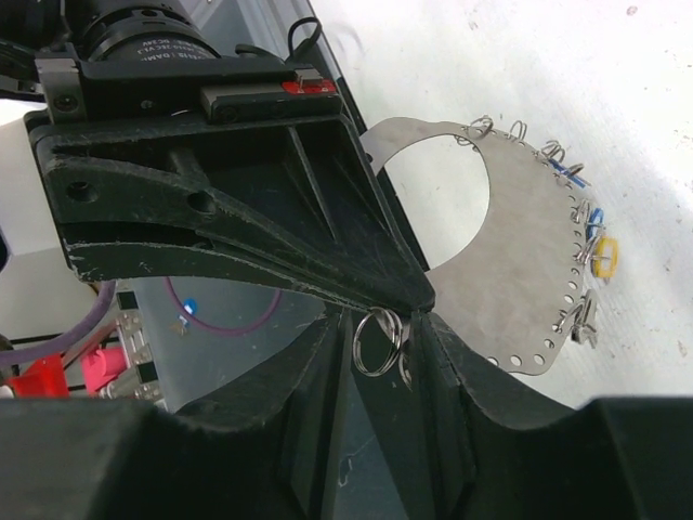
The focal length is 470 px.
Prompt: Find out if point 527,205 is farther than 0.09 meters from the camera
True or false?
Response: true

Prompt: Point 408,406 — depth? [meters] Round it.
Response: 0.45 meters

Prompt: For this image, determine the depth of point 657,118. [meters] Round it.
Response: 0.31 meters

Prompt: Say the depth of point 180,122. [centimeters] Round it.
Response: 16 centimeters

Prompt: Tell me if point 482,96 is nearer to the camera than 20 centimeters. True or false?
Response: false

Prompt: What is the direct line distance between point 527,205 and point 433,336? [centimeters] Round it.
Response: 13 centimeters

